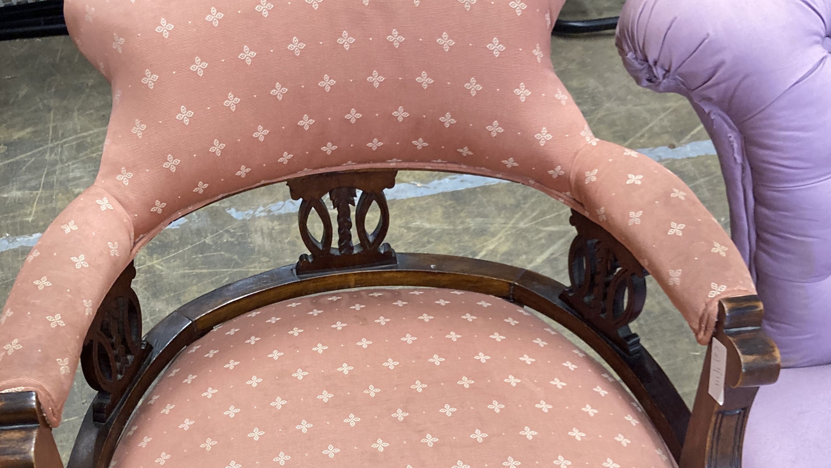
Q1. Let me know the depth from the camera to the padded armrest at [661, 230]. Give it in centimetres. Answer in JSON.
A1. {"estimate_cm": 107.4}

